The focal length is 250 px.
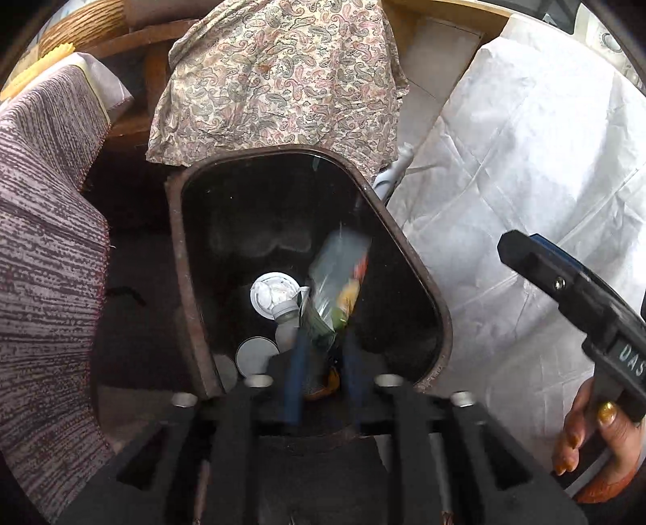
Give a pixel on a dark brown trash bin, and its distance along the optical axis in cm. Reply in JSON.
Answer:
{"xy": [177, 250], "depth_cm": 17.6}

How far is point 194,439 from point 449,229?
1.340 ft

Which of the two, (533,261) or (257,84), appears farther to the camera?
(257,84)

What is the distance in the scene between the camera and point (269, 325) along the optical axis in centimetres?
41.7

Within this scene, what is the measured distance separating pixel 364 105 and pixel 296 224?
0.352 metres

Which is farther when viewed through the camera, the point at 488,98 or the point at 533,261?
the point at 488,98

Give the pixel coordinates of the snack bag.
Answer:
(336,282)

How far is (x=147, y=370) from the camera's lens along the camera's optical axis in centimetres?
42.8

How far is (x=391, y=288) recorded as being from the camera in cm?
26.8

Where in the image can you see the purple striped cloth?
[43, 250]

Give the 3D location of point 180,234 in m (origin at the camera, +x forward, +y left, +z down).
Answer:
(0.182, 0.121, -0.031)

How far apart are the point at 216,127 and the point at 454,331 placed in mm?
606

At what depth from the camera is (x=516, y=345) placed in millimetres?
253

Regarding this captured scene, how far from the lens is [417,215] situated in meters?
0.447

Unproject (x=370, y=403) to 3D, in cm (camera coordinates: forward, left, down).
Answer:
(7.1, -1.5, 4.3)

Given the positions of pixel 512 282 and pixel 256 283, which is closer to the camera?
pixel 512 282

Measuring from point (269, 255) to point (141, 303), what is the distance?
0.402 meters

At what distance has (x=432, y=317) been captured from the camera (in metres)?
0.213

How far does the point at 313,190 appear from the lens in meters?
0.327

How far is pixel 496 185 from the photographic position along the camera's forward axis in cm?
27.0
